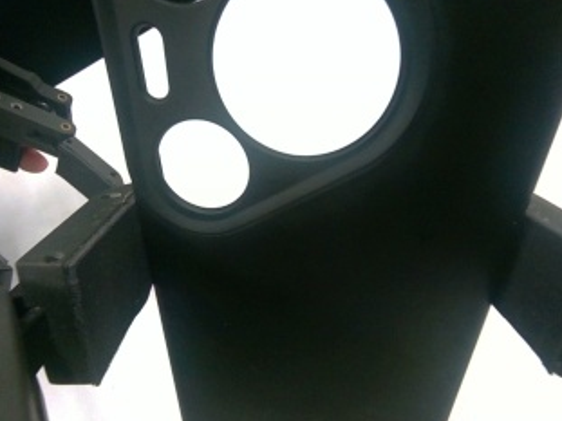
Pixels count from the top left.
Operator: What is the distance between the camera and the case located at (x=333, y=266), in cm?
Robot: 8.2
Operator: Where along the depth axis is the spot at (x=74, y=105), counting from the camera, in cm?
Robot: 41.1
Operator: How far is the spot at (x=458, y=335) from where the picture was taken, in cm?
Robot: 8.9
